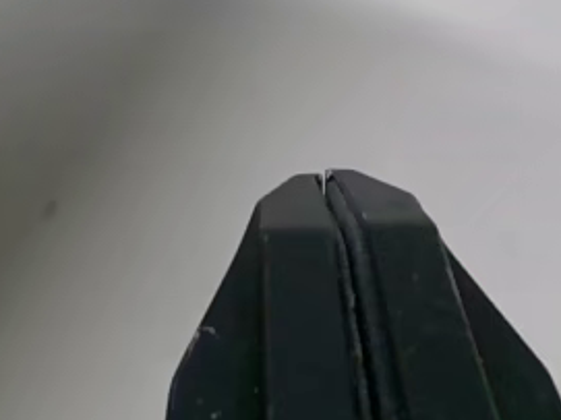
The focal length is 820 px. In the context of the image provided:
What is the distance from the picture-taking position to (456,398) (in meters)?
0.063

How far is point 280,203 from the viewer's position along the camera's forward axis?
0.277 feet

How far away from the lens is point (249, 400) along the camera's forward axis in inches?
2.59

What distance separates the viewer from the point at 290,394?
0.207 ft

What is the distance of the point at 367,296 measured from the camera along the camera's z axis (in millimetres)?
69

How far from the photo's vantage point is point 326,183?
0.300 ft
